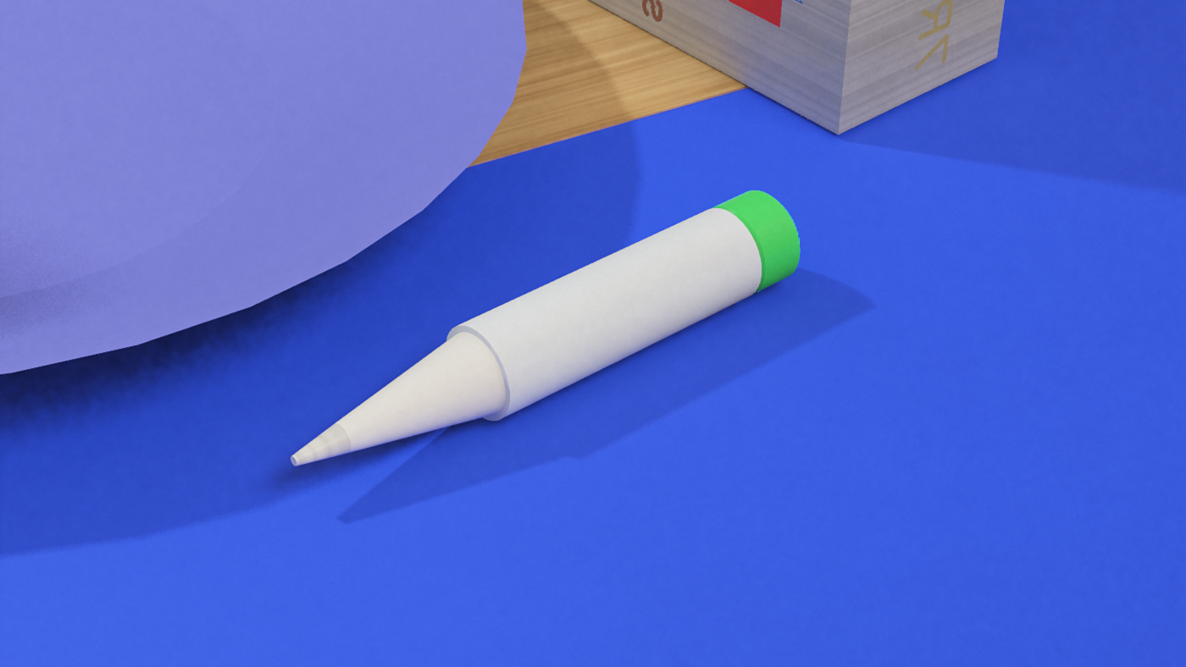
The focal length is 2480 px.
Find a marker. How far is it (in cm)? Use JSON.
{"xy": [578, 324], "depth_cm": 42.3}
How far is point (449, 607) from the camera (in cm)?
38.6
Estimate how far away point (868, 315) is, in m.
0.454
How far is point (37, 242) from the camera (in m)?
0.458
